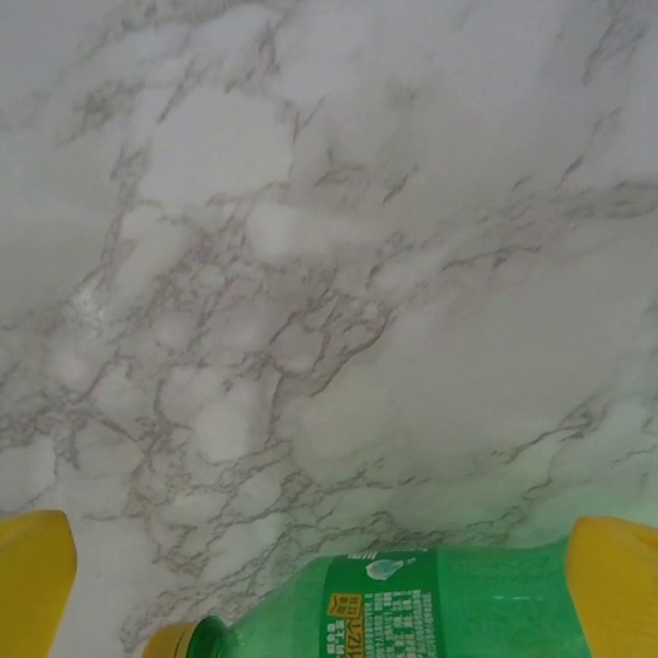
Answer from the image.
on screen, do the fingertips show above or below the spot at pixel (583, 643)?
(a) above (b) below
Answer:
a
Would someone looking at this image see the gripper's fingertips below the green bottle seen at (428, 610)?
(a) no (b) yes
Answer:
a
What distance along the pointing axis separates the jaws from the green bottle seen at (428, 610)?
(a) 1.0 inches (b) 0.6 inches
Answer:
a
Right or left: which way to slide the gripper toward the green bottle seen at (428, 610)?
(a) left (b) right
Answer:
b
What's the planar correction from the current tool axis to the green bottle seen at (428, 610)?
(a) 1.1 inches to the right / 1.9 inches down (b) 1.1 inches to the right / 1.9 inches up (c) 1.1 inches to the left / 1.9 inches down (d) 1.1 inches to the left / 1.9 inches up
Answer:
a
